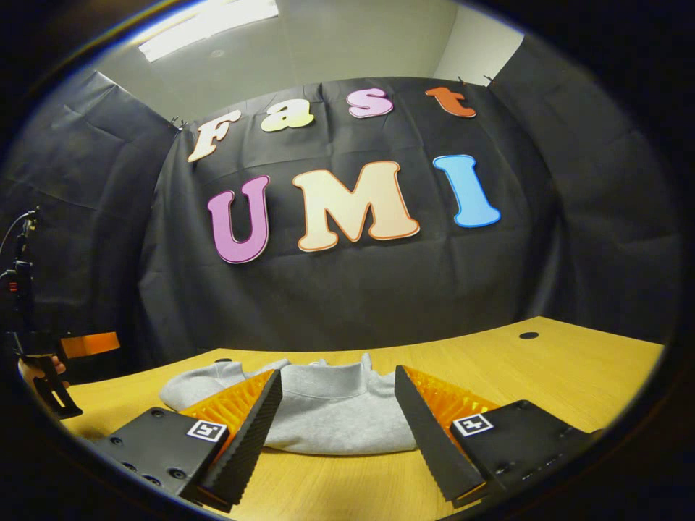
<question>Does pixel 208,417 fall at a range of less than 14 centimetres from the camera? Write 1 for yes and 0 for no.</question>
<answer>1</answer>
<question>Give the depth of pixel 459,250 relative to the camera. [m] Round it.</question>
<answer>0.65 metres.</answer>
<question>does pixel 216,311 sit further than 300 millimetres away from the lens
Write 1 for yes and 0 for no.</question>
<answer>1</answer>
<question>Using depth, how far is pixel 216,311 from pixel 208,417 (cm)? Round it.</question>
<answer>78 centimetres.</answer>
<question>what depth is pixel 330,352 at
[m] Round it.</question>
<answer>0.64 metres.</answer>
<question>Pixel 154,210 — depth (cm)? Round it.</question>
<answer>72 centimetres.</answer>
